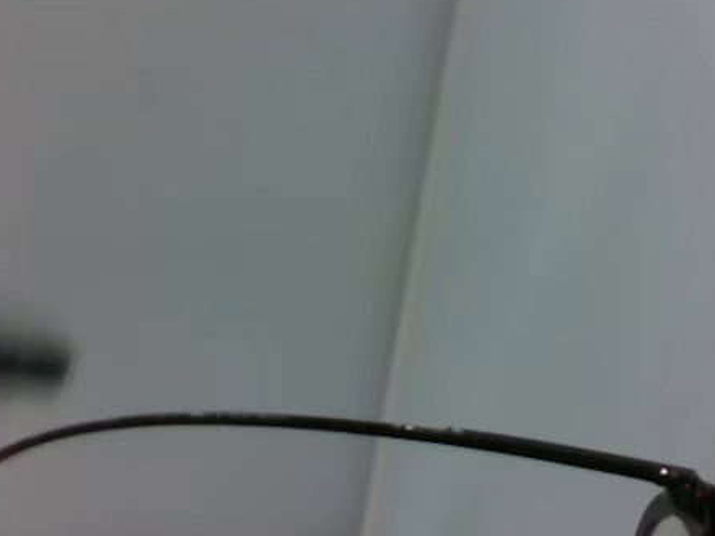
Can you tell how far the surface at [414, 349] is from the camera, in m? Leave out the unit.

0.784

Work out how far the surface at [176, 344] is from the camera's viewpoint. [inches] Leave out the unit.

29.4

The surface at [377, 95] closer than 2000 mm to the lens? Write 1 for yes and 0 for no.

1

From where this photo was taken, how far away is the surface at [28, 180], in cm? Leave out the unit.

68.4

